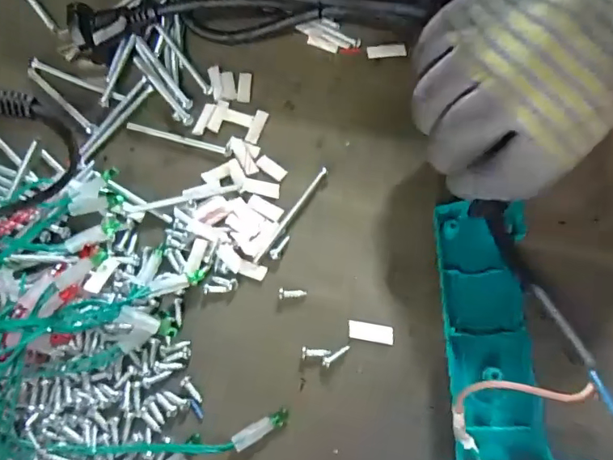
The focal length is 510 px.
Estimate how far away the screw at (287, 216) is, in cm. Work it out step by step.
Endpoints: (327, 169), (253, 262)
Actual size ≈ 6.0 cm
Size in pixels = √((327 - 253)² + (262 - 169)²) = 119 px
Depth = focal length × actual size / size in pixels = 510 × 6.0 / 119 = 25.7 cm
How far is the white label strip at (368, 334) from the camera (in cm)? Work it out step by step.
Endpoints: (348, 328), (393, 336)
Actual size ≈ 2.1 cm
Size in pixels = √((393 - 348)² + (336 - 328)²) = 46 px
Depth = focal length × actual size / size in pixels = 510 × 2.1 / 46 = 23.3 cm
